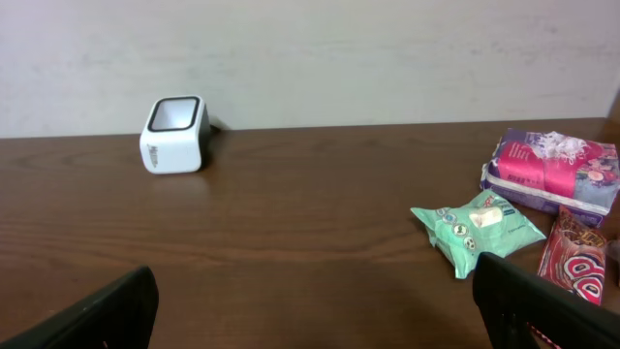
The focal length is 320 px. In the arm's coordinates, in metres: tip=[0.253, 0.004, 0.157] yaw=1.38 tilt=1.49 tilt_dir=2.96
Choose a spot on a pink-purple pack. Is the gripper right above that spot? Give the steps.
Pink-purple pack: pixel (549, 170)
Where the gripper would land: below the image
Error right in the image ≈ 0.269 m
Error up in the image ≈ 0.247 m
Image right, in the arm's axes = (cos(yaw), sin(yaw)) = (cos(1.38), sin(1.38)) = (0.190, 0.982)
Image up, in the arm's axes = (-sin(yaw), cos(yaw)) = (-0.982, 0.190)
Move = error right × image right + error up × image up = 0.269 × (0.190, 0.982) + 0.247 × (-0.982, 0.190) = (-0.191, 0.311) m
Target = tip + move = (0.253, 0.004) + (-0.191, 0.311) = (0.062, 0.315) m
Length of the move = √((-0.191)² + 0.311²) = 0.365 m
Lined up (within 0.02 m)? 0.365 ≥ 0.02, so no
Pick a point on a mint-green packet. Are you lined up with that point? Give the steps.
Mint-green packet: pixel (482, 227)
Where the gripper would land: below the image
Error right in the image ≈ 0.165 m
Error up in the image ≈ 0.178 m
Image right, in the arm's axes = (cos(yaw), sin(yaw)) = (cos(1.38), sin(1.38)) = (0.190, 0.982)
Image up, in the arm's axes = (-sin(yaw), cos(yaw)) = (-0.982, 0.190)
Move = error right × image right + error up × image up = 0.165 × (0.190, 0.982) + 0.178 × (-0.982, 0.190) = (-0.143, 0.196) m
Target = tip + move = (0.253, 0.004) + (-0.143, 0.196) = (0.110, 0.200) m
Length of the move = √((-0.143)² + 0.196²) = 0.243 m
Lined up (within 0.02 m)? 0.243 ≥ 0.02, so no
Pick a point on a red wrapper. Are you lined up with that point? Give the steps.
Red wrapper: pixel (572, 267)
Where the gripper would land: below the image
Error right in the image ≈ 0.232 m
Error up in the image ≈ 0.140 m
Image right, in the arm's axes = (cos(yaw), sin(yaw)) = (cos(1.38), sin(1.38)) = (0.190, 0.982)
Image up, in the arm's axes = (-sin(yaw), cos(yaw)) = (-0.982, 0.190)
Move = error right × image right + error up × image up = 0.232 × (0.190, 0.982) + 0.140 × (-0.982, 0.190) = (-0.093, 0.254) m
Target = tip + move = (0.253, 0.004) + (-0.093, 0.254) = (0.160, 0.258) m
Length of the move = √((-0.093)² + 0.254²) = 0.270 m
Lined up (within 0.02 m)? 0.270 ≥ 0.02, so no
